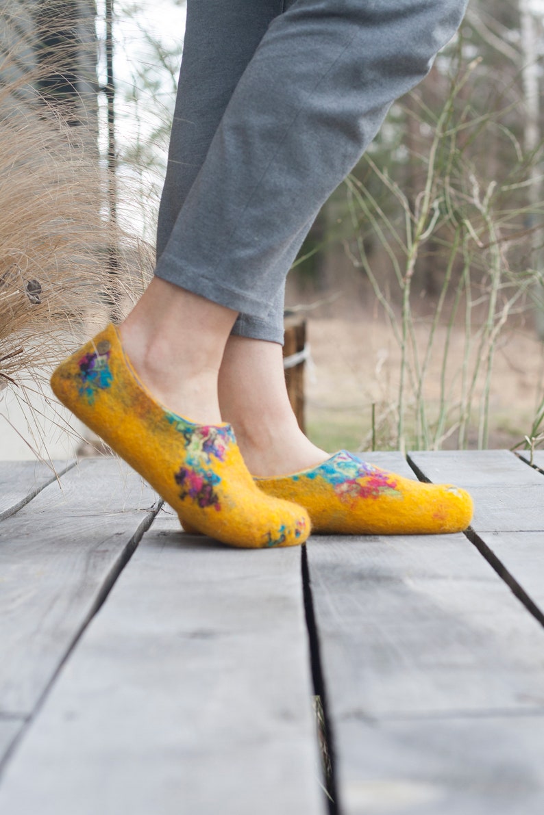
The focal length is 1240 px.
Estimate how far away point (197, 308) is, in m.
1.033
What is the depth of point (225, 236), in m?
1.009
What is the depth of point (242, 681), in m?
0.796
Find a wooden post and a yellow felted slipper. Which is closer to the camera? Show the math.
Wooden post: pixel (295, 366), depth ~ 264.2 cm
Yellow felted slipper: pixel (174, 450), depth ~ 104.6 cm
Depths: 104.6 < 264.2
Answer: yellow felted slipper
